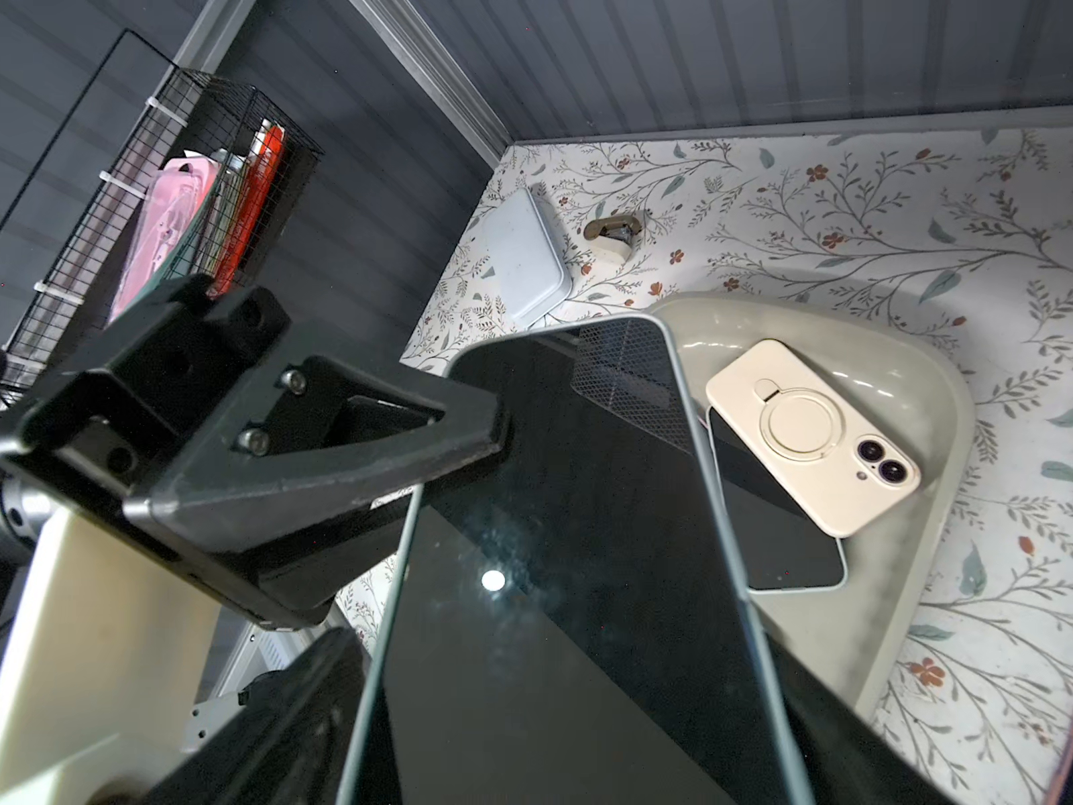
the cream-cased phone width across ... 3.0 in
